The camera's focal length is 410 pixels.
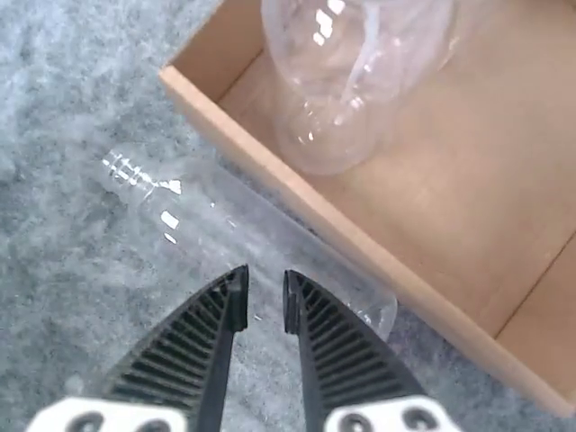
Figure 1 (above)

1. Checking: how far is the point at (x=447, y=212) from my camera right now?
19.6 centimetres.
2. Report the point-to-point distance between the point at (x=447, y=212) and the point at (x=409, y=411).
13.5 centimetres.
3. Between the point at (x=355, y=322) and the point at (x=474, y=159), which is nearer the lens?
The point at (x=355, y=322).
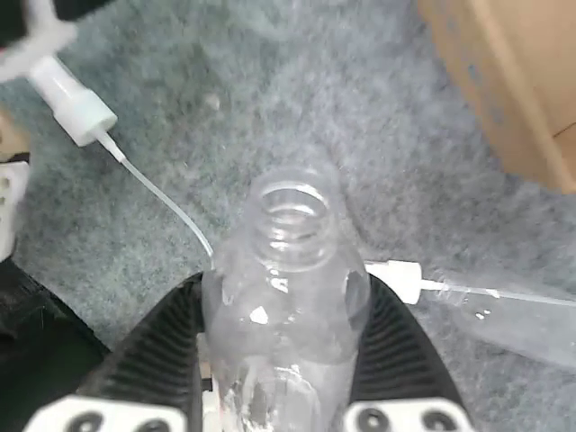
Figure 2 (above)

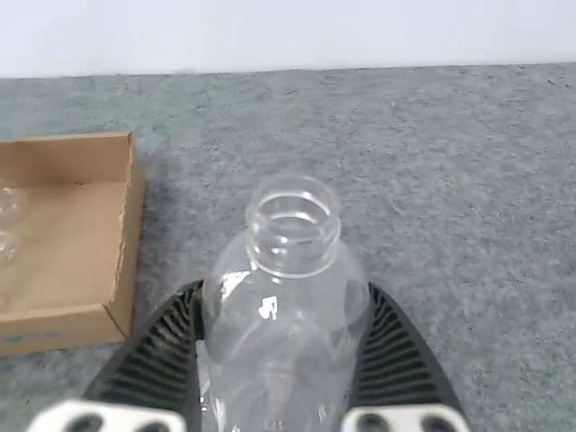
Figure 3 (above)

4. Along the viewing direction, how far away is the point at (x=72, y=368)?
26.8 centimetres.
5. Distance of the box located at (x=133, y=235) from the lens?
30.0 centimetres.
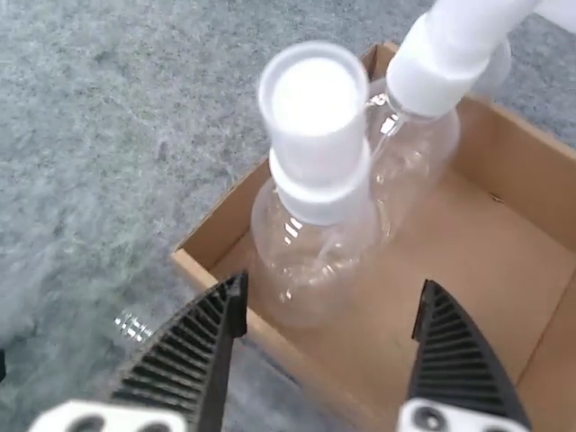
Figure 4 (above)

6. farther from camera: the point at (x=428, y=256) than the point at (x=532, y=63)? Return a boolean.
False
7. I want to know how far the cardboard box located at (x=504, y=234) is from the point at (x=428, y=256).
5.5 centimetres.
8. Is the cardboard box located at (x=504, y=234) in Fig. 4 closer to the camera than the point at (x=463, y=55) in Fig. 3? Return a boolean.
True
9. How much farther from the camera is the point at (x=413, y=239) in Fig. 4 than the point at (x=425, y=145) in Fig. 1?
7.2 centimetres.
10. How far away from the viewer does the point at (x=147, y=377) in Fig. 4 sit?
9.0 centimetres.
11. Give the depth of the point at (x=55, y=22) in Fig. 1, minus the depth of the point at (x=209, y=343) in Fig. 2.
9.1 centimetres.
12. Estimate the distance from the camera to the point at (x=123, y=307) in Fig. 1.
19.0 centimetres.
